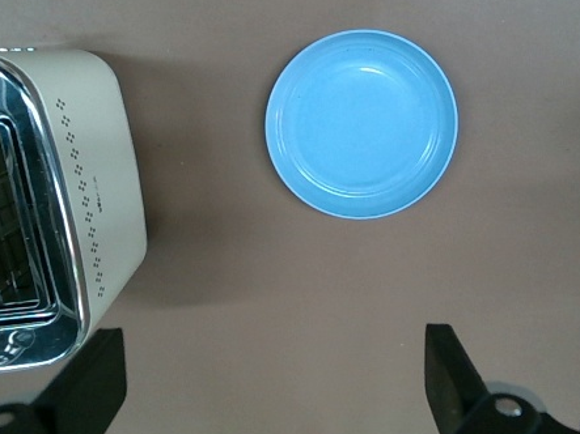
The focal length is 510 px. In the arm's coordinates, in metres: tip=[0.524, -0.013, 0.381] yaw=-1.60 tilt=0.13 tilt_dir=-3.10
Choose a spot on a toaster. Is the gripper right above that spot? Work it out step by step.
Toaster: pixel (25, 123)
Spot straight below the gripper: (297, 127)
Error right in the image: about -0.188 m
Error up in the image: about 0.039 m
Image right, in the arm's axes = (cos(yaw), sin(yaw)) = (cos(-1.60), sin(-1.60)) = (-0.029, -1.000)
Image up, in the arm's axes = (-sin(yaw), cos(yaw)) = (1.000, -0.029)
Move = error right * image right + error up * image up = -0.188 * (-0.029, -1.000) + 0.039 * (1.000, -0.029) = (0.044, 0.187) m
Goal = tip + move = (0.524, -0.013) + (0.044, 0.187) = (0.568, 0.174) m
Length of the move = sqrt(0.044^2 + 0.187^2) = 0.192 m
Lined up (within 0.02 m)? 0.192 >= 0.02, so no
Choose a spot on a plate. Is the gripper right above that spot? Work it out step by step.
Plate: pixel (363, 107)
Spot straight below the gripper: (297, 127)
Error right in the image: about 0.070 m
Error up in the image: about 0.019 m
Image right, in the arm's axes = (cos(yaw), sin(yaw)) = (cos(-1.60), sin(-1.60)) = (-0.029, -1.000)
Image up, in the arm's axes = (-sin(yaw), cos(yaw)) = (1.000, -0.029)
Move = error right * image right + error up * image up = 0.070 * (-0.029, -1.000) + 0.019 * (1.000, -0.029) = (0.017, -0.071) m
Goal = tip + move = (0.524, -0.013) + (0.017, -0.071) = (0.541, -0.084) m
Length of the move = sqrt(0.017^2 + (-0.071)^2) = 0.073 m
Lined up (within 0.02 m)? 0.073 >= 0.02, so no
